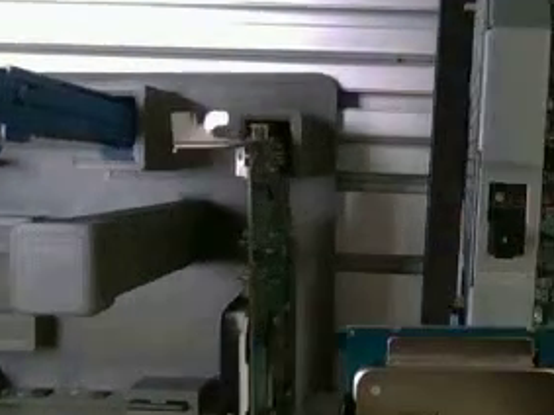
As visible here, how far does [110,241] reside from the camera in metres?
0.258

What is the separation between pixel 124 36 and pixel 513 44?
0.245 metres

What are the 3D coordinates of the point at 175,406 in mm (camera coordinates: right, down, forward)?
(-46, 92, 367)

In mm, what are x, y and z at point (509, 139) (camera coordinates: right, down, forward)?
(60, -18, 193)

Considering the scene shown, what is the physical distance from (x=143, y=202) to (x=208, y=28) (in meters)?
0.090

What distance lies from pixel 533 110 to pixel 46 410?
0.299 m

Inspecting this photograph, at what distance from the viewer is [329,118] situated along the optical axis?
0.368 m

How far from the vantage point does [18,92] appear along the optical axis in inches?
10.21

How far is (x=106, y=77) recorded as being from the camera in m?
0.394

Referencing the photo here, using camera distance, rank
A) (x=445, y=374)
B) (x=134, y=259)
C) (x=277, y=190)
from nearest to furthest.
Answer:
(x=445, y=374) < (x=134, y=259) < (x=277, y=190)

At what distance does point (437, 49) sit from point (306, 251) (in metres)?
0.114

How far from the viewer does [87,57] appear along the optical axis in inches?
15.59

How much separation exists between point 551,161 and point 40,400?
0.879 feet

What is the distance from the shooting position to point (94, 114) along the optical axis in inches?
12.37

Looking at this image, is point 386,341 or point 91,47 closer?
point 386,341

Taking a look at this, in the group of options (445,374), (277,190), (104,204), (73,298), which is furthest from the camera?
(104,204)

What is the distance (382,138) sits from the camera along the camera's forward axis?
1.210 feet

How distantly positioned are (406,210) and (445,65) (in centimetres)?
7.3

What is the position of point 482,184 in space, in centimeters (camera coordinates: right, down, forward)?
(5.4, -0.6, 19.6)

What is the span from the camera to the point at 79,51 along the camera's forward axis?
15.62 inches

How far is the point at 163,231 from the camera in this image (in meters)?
0.324

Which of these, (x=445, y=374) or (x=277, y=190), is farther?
(x=277, y=190)
